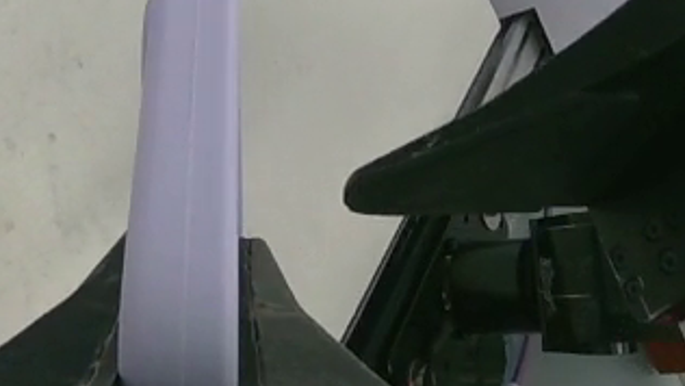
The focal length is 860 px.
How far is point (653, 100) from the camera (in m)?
0.21
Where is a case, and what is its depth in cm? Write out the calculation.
Pixel: (187, 252)
Edges: (119, 315), (239, 314)
Span in pixels = sqrt((239 - 119)**2 + (315 - 314)**2) = 120 px
Physical span ~ 1.3 cm
Distance from the camera = focal length * physical span / span in pixels = 860 * 1.3 / 120 = 9.3 cm
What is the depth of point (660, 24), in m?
0.19
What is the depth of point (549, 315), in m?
0.51
